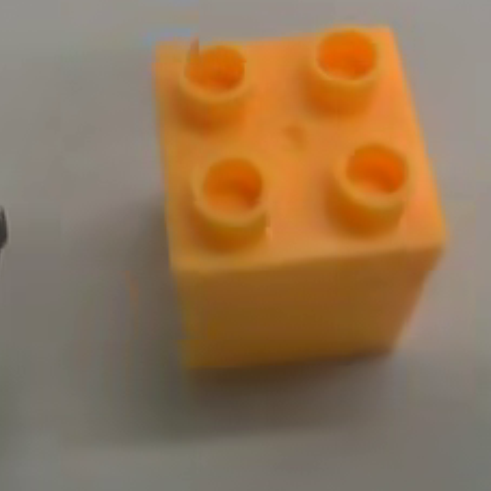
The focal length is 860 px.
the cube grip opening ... 31 millimetres
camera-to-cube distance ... 99 millimetres
